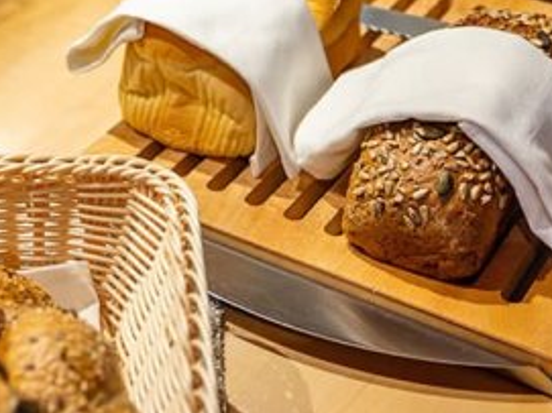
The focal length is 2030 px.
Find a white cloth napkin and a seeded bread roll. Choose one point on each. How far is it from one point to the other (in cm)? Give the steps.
White cloth napkin: at (483, 108), depth ≈ 109.2 cm
Seeded bread roll: at (440, 175), depth ≈ 108.5 cm
Gap across the image ≈ 4.3 cm
Depth gap = 109.2 − 108.5 = 0.7 cm
Distance = √(gap across the image² + depth gap²) = √(4.3² + 0.7²) = 4.4 cm
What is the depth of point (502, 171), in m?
1.099
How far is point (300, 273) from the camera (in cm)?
112.6
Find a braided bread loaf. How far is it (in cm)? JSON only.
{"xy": [214, 88], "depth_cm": 117.9}
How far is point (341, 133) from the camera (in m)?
1.138
